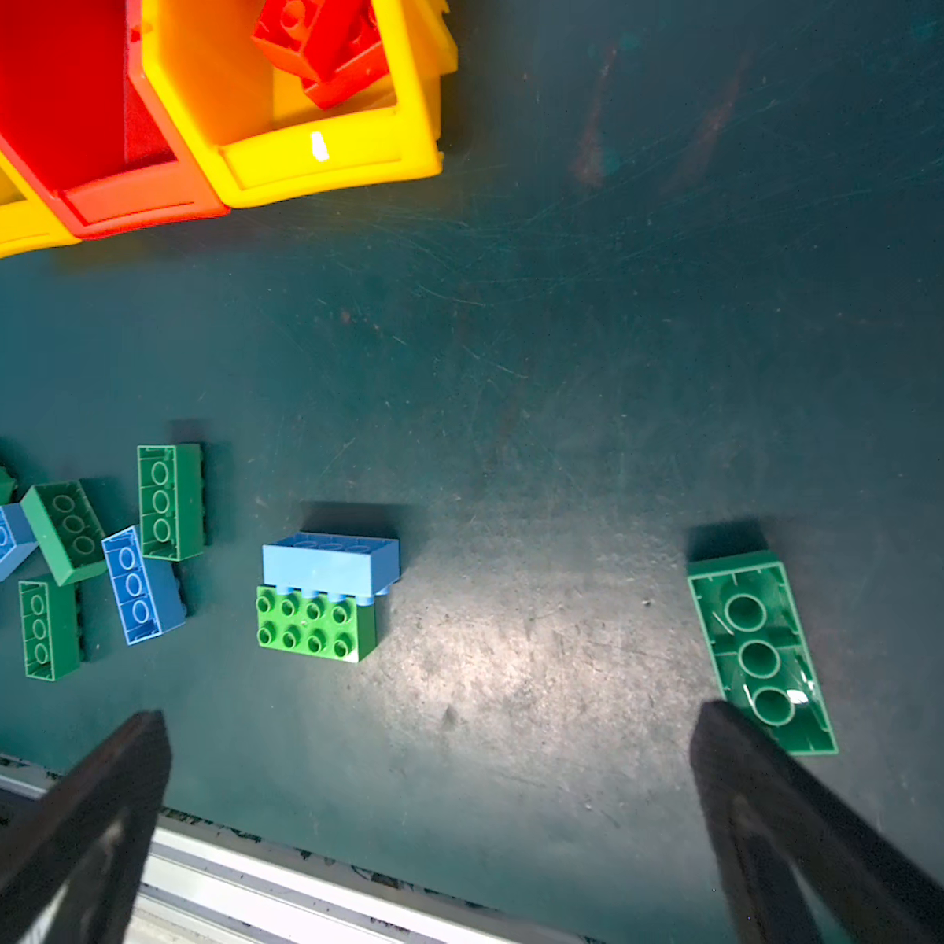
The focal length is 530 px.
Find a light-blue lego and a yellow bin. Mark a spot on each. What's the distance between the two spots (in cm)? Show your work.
Light-blue lego: pixel (337, 565), depth: about 25.3 cm
Yellow bin: pixel (274, 149), depth: about 24.5 cm
Gap in the image plane: about 18.3 cm
Depth gap = 25.3 - 24.5 = 0.8 cm
Total distance = sqrt(gap in the image plane^2 + depth gap^2) = sqrt(18.3^2 + 0.8^2) = 18.3 cm
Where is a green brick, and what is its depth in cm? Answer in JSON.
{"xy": [740, 588], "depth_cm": 19.3}
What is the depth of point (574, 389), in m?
0.235
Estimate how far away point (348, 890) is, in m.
0.291
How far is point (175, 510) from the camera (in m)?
0.318
